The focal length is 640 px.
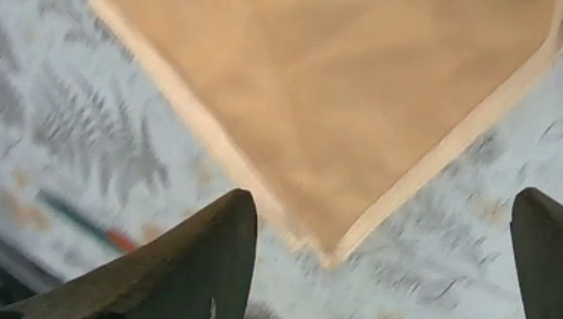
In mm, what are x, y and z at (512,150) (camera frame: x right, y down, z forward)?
(82, -3, 217)

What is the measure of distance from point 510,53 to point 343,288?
16.7 cm

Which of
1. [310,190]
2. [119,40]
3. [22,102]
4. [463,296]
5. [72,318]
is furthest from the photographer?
[22,102]

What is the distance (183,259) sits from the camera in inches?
4.06

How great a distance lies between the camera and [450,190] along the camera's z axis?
0.807 ft

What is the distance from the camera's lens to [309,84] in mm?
269

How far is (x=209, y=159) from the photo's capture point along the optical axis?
0.351 m

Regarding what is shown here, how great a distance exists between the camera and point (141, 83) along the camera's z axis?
0.361m

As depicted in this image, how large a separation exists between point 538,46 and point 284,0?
108mm

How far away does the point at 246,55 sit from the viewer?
0.288m

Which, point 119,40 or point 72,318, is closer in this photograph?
point 72,318

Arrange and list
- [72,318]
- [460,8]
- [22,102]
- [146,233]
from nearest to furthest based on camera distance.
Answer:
[72,318], [460,8], [146,233], [22,102]

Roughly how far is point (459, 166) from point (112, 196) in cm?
27.9

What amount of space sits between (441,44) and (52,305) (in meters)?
0.163

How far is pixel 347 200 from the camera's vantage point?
28.6cm

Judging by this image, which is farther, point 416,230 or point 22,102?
point 22,102

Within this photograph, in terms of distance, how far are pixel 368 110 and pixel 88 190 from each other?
0.277 metres

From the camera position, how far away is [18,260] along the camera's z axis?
646 mm

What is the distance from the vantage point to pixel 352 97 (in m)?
0.256

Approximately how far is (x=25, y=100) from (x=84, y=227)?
0.101 metres

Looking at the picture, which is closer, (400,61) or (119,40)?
(400,61)

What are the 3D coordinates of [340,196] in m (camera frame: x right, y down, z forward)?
(0.027, 0.016, 0.287)

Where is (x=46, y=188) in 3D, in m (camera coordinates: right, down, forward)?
(-0.176, 0.021, 0.523)
